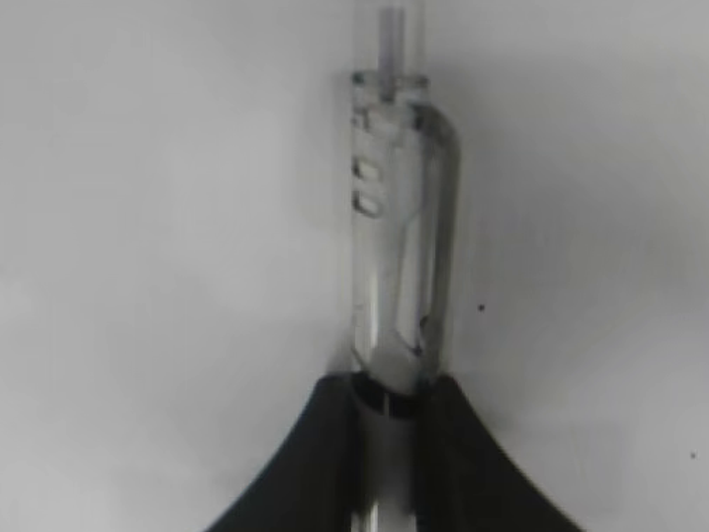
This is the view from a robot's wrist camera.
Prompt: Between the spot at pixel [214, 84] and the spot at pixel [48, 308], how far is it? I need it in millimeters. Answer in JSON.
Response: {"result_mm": 47}

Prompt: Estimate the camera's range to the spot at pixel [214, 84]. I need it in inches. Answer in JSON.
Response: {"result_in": 4}

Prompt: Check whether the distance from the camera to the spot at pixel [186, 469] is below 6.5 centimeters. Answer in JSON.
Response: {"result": false}

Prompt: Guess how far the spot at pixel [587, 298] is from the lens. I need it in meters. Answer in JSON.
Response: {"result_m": 0.11}

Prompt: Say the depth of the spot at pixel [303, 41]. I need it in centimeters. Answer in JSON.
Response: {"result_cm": 10}

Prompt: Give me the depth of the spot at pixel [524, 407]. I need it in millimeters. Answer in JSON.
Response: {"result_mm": 116}

